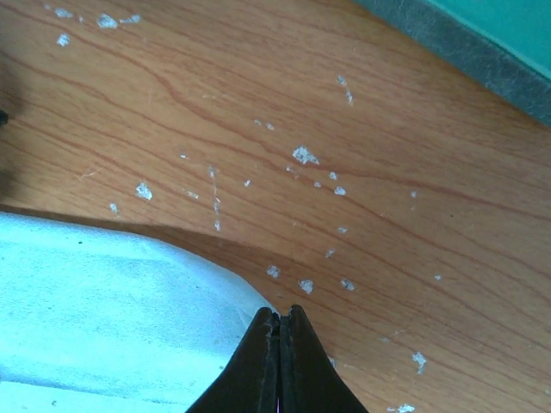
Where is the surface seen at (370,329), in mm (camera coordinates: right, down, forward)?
(32, 42, 113)

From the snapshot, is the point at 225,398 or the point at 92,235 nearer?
the point at 225,398

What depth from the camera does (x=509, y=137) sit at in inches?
4.27

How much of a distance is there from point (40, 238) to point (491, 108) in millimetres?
159

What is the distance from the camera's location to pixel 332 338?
0.374 feet

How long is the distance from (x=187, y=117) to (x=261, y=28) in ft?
0.127

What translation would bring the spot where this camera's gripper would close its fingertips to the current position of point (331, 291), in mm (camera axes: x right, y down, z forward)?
(18, -3, 18)

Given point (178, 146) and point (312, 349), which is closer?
point (312, 349)

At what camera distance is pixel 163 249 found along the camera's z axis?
0.115 metres

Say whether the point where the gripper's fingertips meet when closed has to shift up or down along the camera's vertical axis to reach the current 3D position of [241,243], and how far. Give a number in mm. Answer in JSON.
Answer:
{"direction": "up", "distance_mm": 20}

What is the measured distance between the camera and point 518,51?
91 millimetres

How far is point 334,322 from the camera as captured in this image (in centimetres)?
11.4

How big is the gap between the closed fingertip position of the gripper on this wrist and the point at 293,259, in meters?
0.024

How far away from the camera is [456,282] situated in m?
0.111

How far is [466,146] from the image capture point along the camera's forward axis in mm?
109

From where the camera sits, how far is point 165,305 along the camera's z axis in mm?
116

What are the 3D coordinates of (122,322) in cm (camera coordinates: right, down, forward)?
(-5.3, 4.1, 11.7)

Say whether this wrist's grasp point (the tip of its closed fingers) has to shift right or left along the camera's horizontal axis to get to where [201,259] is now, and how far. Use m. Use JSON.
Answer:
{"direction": "left", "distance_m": 0.027}

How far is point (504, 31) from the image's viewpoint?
106 millimetres

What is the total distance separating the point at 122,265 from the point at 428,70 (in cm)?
12.2

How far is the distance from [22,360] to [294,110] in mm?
131

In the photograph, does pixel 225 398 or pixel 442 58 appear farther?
pixel 442 58

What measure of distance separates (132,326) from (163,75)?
88 millimetres

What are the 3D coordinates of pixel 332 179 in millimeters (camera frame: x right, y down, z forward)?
(19, -8, 112)

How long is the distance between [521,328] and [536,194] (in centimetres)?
4.5
